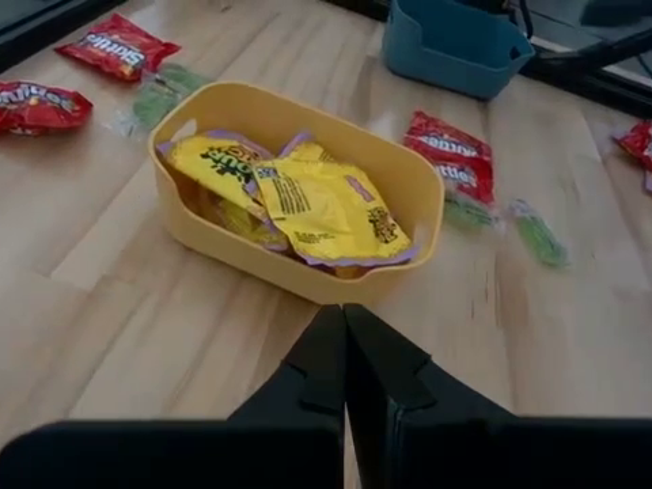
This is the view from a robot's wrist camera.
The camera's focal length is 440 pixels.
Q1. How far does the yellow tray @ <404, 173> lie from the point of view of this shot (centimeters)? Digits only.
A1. 27.5

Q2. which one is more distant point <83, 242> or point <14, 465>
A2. point <83, 242>

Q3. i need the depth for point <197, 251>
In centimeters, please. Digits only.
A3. 25.0

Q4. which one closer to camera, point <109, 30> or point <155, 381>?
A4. point <155, 381>

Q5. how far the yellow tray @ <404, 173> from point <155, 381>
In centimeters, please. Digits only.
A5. 18.3

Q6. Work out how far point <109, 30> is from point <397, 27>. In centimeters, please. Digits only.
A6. 28.0

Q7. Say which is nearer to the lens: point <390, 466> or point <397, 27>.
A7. point <390, 466>

